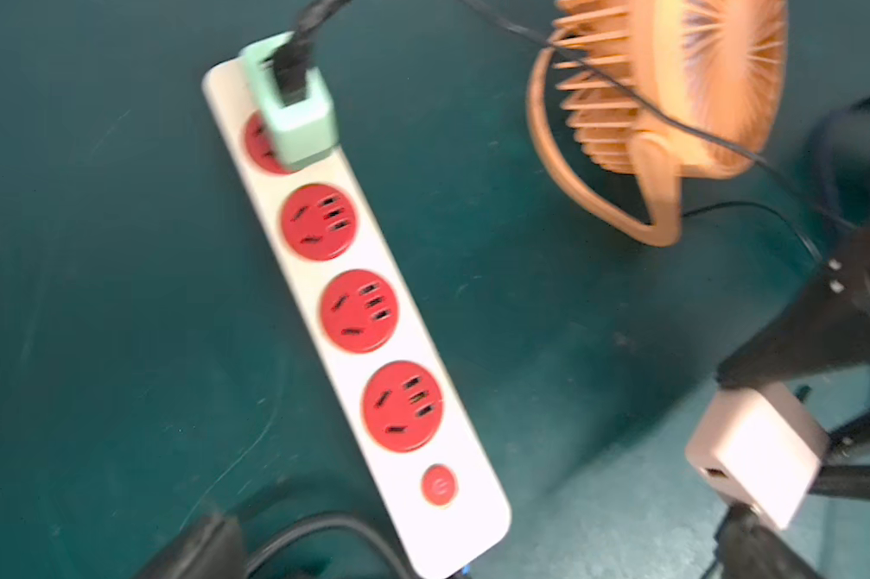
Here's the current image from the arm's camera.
Prompt: Viewing this photo on a small screen that starts at the top and scrolls down, which of the cream power strip at <353, 305> or the orange desk fan at <676, 37> comes into view last?
Response: the cream power strip

Prompt: In a left-right mirrored copy of the photo, which side of the orange desk fan at <676, 37> is the green adapter at <297, 114> on, left or right?
Response: right

Prompt: Hauling the cream power strip at <353, 305> over to the orange desk fan at <676, 37>, which side of the cream power strip at <353, 305> is the leading side, right or left?
Response: right

Prompt: After turning this image a quarter turn clockwise, is the pale pink plug cube at <755, 450> below or above the cream power strip at <353, 305>?
Response: below

Prompt: Would you be wrong to say the pale pink plug cube at <755, 450> is in neither the centre nor the left of the picture?
Response: no

Prompt: If the photo were rotated 360 degrees, which side would the green adapter at <297, 114> end up on, right or left?
Response: left

